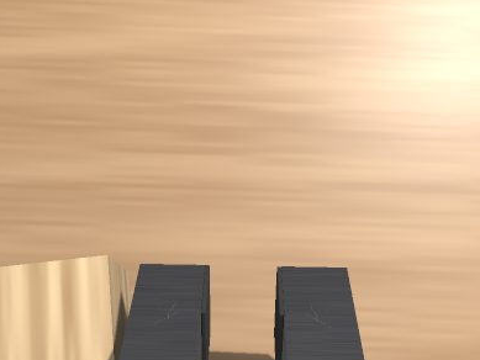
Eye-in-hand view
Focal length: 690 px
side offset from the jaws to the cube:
left: 4.2 centimetres
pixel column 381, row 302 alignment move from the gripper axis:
right: 3.5 centimetres, then down: 1.6 centimetres
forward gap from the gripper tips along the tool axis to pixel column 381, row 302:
1.7 centimetres
